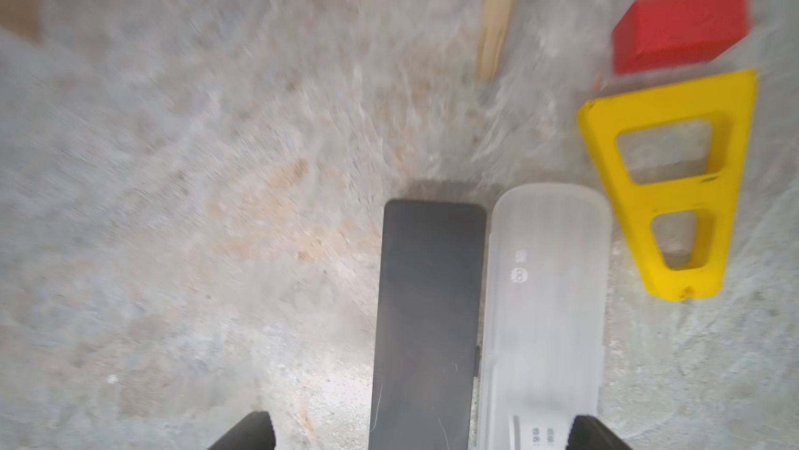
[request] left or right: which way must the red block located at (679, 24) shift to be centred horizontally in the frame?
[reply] left
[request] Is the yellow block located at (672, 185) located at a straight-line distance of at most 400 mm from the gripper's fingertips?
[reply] Yes.
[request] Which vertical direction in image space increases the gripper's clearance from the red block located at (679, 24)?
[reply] down
